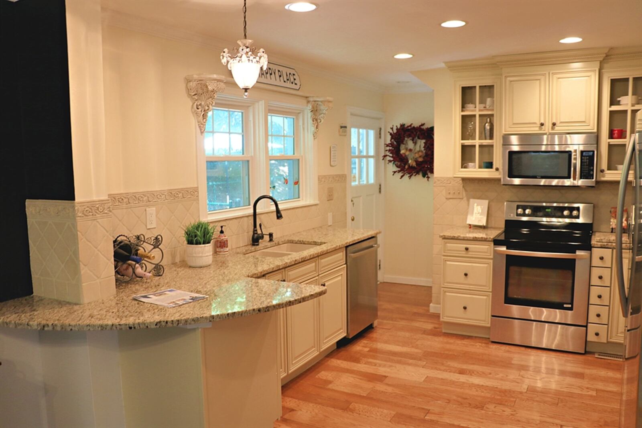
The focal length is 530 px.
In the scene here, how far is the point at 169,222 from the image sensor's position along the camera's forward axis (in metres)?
3.34

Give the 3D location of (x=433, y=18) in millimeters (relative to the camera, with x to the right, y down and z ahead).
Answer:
(670, -1162, 3164)

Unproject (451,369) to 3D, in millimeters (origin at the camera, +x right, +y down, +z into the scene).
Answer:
(947, 1127, 3854)

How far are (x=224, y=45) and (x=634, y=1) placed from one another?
8.22 ft

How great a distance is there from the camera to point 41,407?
2.49m

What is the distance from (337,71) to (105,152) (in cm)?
276

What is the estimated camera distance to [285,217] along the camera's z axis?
446 cm

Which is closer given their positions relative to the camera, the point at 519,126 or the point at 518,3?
the point at 518,3

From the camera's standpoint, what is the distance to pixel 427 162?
5.98 m

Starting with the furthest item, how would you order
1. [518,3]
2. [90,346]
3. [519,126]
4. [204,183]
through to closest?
[519,126] → [204,183] → [518,3] → [90,346]

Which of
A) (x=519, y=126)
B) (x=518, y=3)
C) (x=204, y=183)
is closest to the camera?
(x=518, y=3)

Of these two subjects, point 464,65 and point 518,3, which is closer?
point 518,3

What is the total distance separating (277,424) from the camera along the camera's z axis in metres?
3.09

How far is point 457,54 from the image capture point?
4.29 metres

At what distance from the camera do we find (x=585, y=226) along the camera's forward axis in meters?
4.52

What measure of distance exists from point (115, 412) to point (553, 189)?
391 cm

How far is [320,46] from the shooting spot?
387 centimetres

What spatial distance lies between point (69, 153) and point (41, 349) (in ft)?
3.00

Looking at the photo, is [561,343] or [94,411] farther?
[561,343]

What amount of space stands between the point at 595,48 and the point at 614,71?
0.89ft

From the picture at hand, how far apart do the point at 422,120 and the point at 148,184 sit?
3.70 m

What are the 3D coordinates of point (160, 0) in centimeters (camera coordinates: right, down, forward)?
(-83, -110, 275)

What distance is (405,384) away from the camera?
3.61 meters
